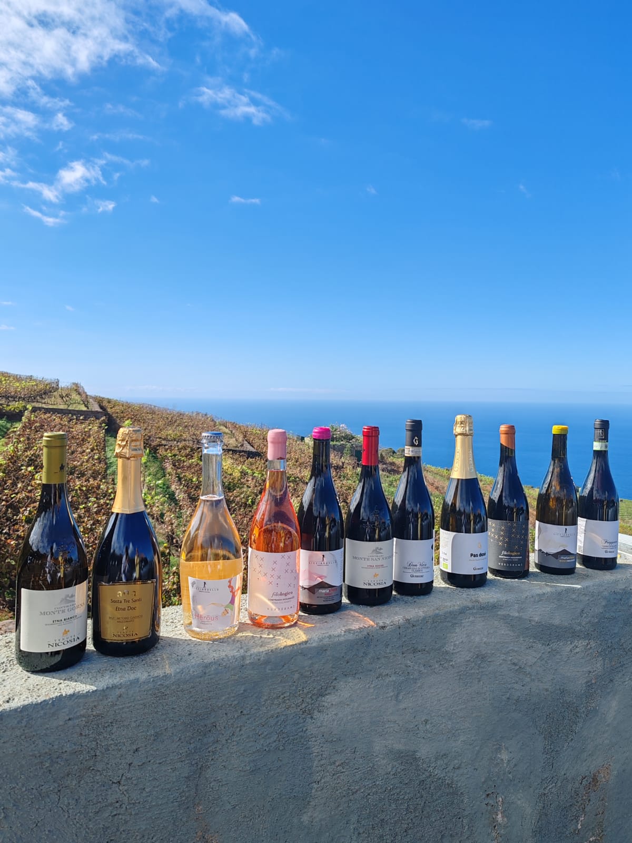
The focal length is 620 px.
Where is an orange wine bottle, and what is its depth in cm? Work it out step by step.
Location: (273, 546)
Endpoints: (272, 628), (276, 429)
Size in the image = √((276 - 272)² + (628 - 429)²) = 199 px
Physical size ≈ 30.0 cm
Depth = focal length · physical size / size in the image = 620 · 30.0 / 199 = 93.5 cm
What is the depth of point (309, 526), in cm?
101.6
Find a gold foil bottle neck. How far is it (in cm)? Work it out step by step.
Location: (55, 458)
Endpoints: (52, 484), (57, 432)
Size in the image = √((57 - 52)² + (484 - 432)²) = 52 px
Physical size ≈ 6.8 cm
Depth = focal length · physical size / size in the image = 620 · 6.8 / 52 = 81.1 cm
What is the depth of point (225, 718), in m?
0.875
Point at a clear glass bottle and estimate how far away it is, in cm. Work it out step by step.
Location: (210, 555)
Endpoints: (210, 639), (213, 432)
Size in the image = √((213 - 210)² + (639 - 432)²) = 207 px
Physical size ≈ 30.3 cm
Depth = focal length · physical size / size in the image = 620 · 30.3 / 207 = 90.8 cm
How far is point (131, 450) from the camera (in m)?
0.821
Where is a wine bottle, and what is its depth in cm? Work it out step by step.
Location: (50, 575)
Endpoints: (47, 671), (56, 433)
Size in the image = √((56 - 47)² + (671 - 433)²) = 238 px
Physical size ≈ 31.1 cm
Depth = focal length · physical size / size in the image = 620 · 31.1 / 238 = 81.0 cm
